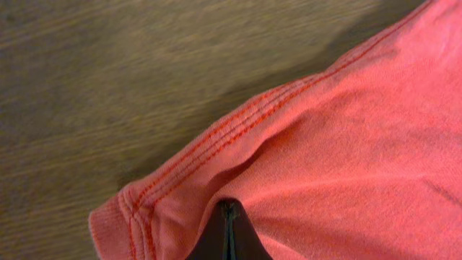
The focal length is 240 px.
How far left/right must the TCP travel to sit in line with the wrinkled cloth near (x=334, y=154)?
right: 4.4 cm
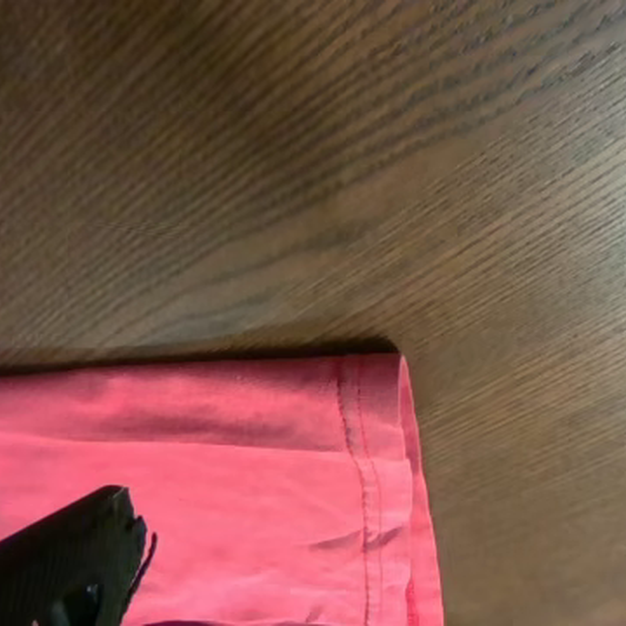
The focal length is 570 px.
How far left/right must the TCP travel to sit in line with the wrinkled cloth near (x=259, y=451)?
left: 5.0 cm
